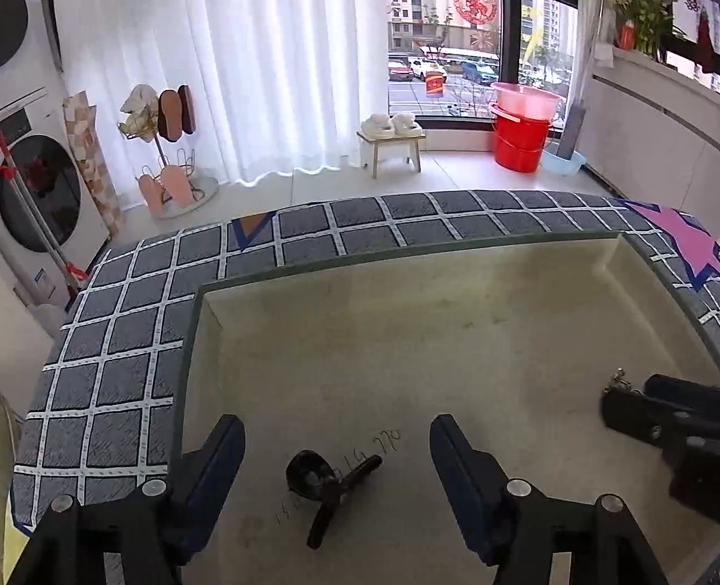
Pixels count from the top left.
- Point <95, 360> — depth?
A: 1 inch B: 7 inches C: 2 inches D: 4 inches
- B
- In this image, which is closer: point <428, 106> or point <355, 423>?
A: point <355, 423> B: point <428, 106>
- A
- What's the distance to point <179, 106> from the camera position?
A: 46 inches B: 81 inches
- A
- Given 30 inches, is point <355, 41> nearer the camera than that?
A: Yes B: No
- B
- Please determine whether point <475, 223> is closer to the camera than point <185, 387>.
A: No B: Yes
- A
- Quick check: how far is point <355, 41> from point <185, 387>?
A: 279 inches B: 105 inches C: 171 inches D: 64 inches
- D
